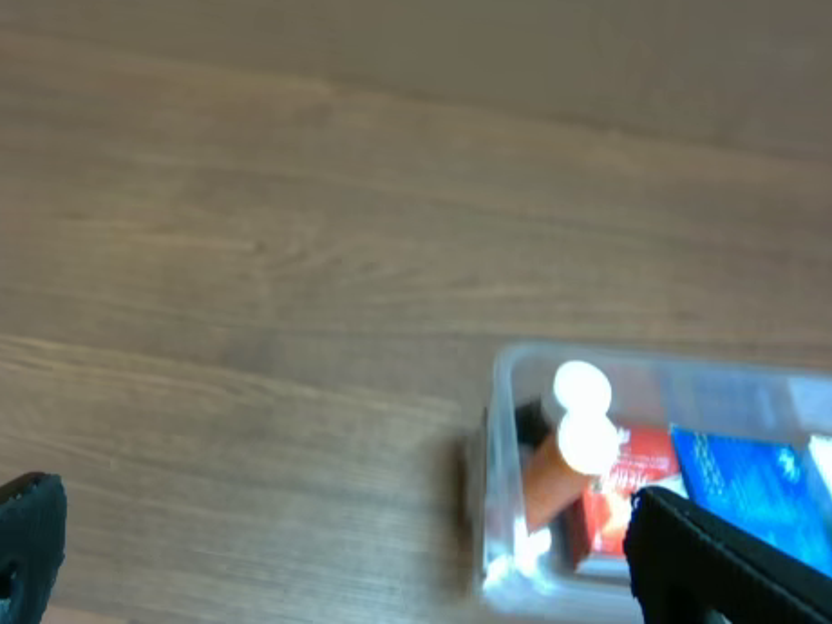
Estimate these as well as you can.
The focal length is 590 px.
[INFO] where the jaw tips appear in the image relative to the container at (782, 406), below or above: below
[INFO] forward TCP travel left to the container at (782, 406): 8.6 in
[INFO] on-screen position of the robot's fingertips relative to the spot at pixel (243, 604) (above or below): above
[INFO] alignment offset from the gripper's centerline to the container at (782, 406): 10.5 in to the right and 5.5 in down
